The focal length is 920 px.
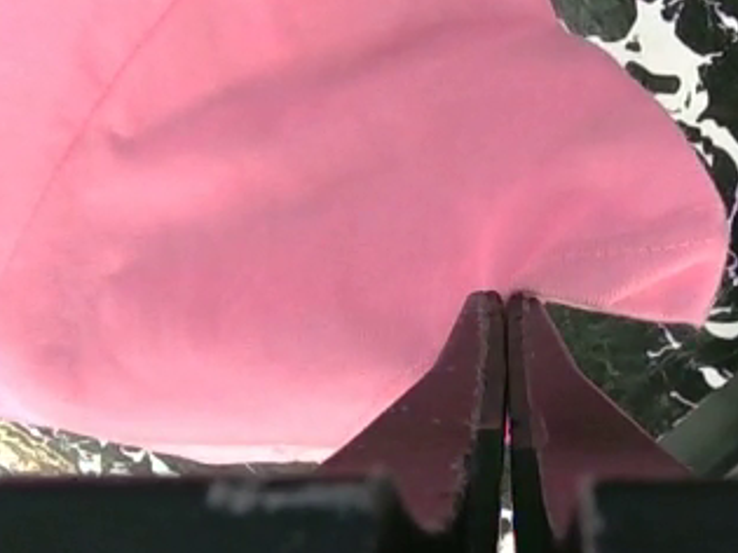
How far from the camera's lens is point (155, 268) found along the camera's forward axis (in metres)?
0.229

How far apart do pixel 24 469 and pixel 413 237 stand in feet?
0.467

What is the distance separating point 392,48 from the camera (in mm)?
213

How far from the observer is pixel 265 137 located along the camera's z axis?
22.0 cm

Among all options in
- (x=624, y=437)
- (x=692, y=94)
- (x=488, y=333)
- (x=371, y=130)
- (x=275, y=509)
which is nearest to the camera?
(x=275, y=509)

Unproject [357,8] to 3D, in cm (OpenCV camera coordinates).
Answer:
(-0.3, -6.3, 21.5)

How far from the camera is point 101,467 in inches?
11.15

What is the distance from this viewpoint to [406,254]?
0.211 m

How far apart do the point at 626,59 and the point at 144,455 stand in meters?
0.176

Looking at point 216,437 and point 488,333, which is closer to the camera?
point 488,333

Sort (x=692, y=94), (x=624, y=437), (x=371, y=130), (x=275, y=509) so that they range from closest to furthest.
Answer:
1. (x=275, y=509)
2. (x=624, y=437)
3. (x=371, y=130)
4. (x=692, y=94)

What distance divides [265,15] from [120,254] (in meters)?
0.067

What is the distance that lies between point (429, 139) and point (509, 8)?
0.037 m

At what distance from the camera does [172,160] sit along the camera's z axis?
227mm

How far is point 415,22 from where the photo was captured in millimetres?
212

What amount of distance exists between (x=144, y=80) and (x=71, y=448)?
11.3cm

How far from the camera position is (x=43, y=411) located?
0.246 metres

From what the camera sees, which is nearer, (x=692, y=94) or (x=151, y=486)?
(x=151, y=486)

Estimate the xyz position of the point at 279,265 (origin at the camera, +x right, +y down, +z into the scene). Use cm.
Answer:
(-2.0, -0.3, 22.0)

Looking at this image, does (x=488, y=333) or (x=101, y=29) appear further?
(x=101, y=29)

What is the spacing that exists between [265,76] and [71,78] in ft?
0.154

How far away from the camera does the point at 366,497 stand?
0.120 feet

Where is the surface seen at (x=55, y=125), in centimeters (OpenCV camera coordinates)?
(-7.5, -3.7, 23.3)
